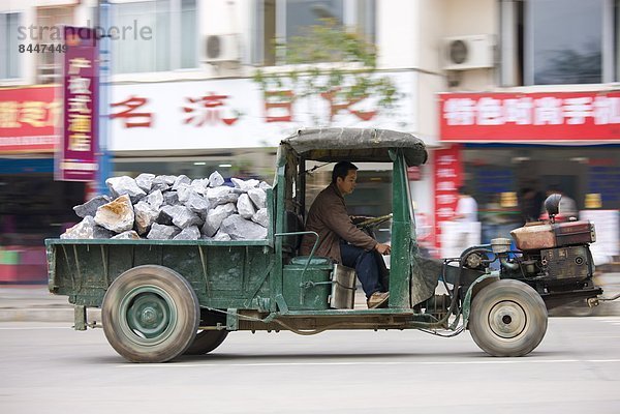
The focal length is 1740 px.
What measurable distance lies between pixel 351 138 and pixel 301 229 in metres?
1.80

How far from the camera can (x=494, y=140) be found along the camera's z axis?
3215 centimetres

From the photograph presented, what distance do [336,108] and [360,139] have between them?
13.7m

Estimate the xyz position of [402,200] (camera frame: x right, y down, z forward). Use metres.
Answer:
(0.83, -0.06, 15.65)

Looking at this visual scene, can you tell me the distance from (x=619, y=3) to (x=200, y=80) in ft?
27.1

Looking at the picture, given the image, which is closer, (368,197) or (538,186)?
(368,197)

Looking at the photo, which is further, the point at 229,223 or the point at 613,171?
the point at 613,171

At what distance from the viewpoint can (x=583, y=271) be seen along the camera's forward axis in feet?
50.8

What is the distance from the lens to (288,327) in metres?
15.8

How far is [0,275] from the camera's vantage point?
113 feet

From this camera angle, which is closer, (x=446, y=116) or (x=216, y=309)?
(x=216, y=309)

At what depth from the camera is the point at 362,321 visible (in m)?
15.6

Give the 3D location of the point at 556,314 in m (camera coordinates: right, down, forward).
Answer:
(3.68, 1.60, 26.05)

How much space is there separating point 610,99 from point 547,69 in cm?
216

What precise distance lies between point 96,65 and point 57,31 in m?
7.30

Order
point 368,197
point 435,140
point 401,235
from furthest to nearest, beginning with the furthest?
point 435,140, point 368,197, point 401,235

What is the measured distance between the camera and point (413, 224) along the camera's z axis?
52.5 feet

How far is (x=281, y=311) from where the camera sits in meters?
15.5

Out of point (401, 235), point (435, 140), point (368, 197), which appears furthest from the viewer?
point (435, 140)

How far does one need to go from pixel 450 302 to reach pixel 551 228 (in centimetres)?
117

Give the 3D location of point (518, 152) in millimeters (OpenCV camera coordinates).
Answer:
(3966, -1033, 33182)

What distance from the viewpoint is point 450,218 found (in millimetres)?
32910

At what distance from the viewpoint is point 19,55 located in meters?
37.3
